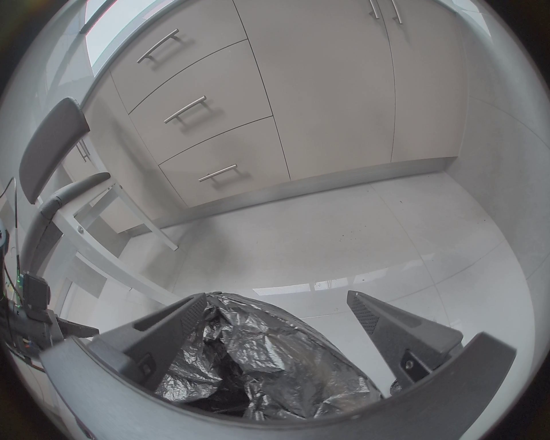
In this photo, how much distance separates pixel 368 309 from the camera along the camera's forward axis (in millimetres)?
65

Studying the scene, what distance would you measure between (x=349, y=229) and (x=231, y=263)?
39.3 centimetres

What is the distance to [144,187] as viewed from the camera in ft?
1.704

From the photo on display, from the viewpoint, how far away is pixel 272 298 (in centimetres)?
35.4

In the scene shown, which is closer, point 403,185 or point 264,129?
point 264,129

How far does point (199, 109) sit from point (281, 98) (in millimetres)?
234

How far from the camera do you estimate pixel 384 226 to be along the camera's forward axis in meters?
0.401

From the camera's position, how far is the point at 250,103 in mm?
339

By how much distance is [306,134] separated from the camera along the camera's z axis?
0.399 m

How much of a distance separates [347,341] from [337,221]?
13.77 inches

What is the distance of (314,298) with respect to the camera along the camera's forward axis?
0.326 metres

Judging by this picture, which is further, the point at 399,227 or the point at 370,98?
the point at 399,227

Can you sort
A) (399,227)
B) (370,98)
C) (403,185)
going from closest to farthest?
(370,98) < (399,227) < (403,185)

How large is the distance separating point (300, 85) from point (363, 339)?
2.014 feet

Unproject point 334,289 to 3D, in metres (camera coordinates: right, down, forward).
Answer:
(0.147, 0.170, 0.327)

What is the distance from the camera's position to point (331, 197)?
56.2 centimetres

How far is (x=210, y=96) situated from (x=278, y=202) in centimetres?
45.6

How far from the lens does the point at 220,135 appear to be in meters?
0.402

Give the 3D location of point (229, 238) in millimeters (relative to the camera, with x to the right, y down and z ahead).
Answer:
(-174, 75, 560)

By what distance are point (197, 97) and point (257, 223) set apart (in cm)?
46.6

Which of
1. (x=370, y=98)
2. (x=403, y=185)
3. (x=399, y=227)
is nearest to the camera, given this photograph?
(x=370, y=98)

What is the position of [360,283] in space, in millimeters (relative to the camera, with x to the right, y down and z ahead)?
(212, 156, 317)
